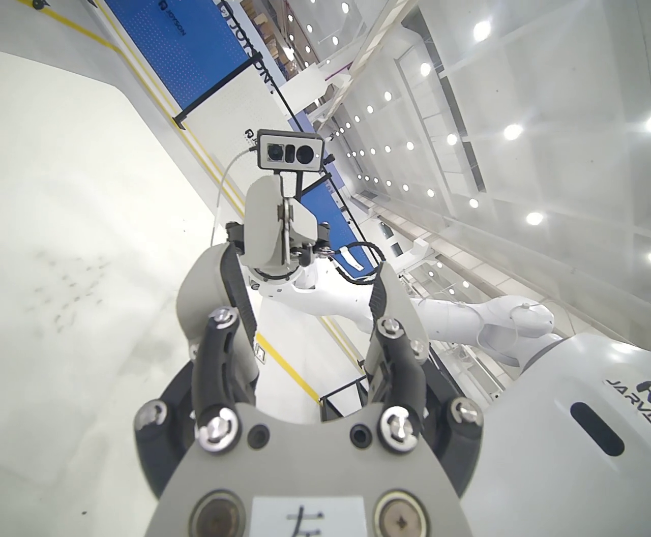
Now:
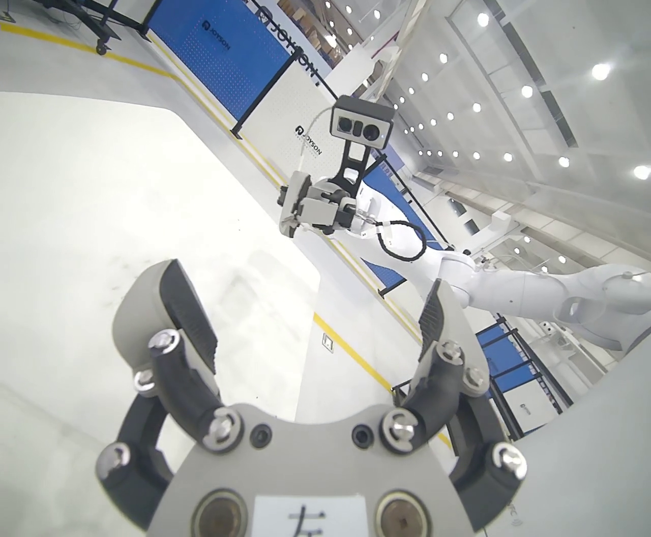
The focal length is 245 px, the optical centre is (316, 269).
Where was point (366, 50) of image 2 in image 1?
[321, 71]
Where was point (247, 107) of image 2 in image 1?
[195, 97]
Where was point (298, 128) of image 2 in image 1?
[248, 131]
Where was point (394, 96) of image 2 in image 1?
[341, 120]
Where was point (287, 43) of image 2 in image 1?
[245, 44]
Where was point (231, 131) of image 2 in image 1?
[173, 119]
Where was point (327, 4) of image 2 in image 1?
[290, 17]
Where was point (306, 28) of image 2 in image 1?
[266, 35]
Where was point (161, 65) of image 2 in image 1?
[103, 34]
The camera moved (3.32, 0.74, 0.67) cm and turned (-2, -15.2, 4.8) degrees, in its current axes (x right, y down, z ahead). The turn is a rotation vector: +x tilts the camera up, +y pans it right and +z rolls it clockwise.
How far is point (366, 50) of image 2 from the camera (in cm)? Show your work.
Match in image 1: (321, 71)
Lens distortion: too large to triangulate
Depth by eye ~ 490.6 cm
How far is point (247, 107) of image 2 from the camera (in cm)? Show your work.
Match in image 1: (195, 97)
Lens distortion: too large to triangulate
Depth by eye ~ 280.2 cm
